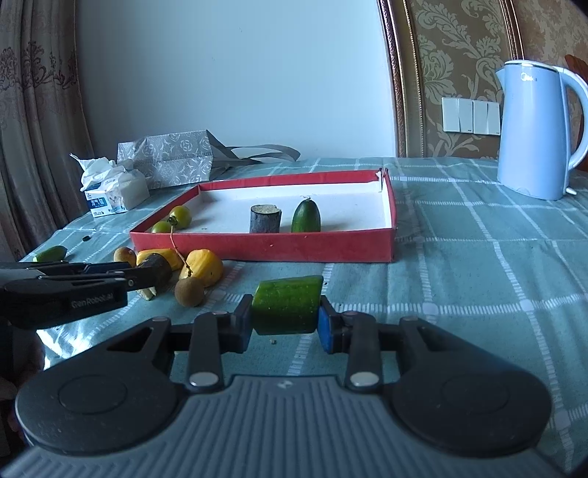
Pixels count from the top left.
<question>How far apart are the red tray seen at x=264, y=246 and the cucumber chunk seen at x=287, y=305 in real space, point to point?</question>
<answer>around 14.0 centimetres</answer>
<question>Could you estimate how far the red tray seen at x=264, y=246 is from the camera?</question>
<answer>around 26.0 centimetres</answer>
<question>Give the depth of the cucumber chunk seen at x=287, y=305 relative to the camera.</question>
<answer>around 12.3 centimetres</answer>
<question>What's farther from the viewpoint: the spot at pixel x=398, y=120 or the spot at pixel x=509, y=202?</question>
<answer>the spot at pixel x=398, y=120</answer>
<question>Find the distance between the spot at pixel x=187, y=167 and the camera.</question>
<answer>around 58.3 centimetres</answer>
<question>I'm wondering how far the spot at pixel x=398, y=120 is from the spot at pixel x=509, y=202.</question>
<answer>around 37.6 centimetres</answer>
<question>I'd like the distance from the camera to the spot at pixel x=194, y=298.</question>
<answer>around 22.0 centimetres</answer>
